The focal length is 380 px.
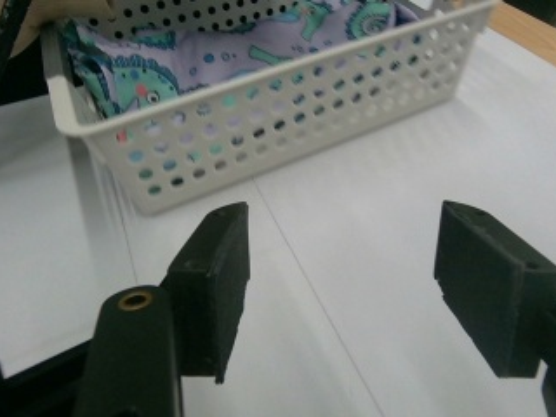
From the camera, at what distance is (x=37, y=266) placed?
250mm

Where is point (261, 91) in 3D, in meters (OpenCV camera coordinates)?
(-0.009, -0.070, 0.226)

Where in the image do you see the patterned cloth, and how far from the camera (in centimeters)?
(228, 52), 31.1 centimeters

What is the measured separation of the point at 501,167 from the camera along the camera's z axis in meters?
0.26

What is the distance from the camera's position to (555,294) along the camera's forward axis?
0.218 feet

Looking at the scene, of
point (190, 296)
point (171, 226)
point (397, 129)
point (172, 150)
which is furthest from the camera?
point (397, 129)

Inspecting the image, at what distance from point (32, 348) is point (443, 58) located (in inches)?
12.68

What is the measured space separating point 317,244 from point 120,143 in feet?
0.41

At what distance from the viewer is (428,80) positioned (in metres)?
0.28

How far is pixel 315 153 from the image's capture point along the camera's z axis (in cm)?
28.6

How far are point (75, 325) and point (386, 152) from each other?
232 mm

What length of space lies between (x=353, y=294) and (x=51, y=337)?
6.70 inches

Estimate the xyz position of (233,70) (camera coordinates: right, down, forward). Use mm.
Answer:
(-35, -111, 308)

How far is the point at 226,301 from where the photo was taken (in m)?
0.08

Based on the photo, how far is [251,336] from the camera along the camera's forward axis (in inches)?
8.12

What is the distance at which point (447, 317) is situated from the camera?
0.20 m

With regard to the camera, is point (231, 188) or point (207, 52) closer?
point (231, 188)

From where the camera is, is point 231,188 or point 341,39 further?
point 341,39
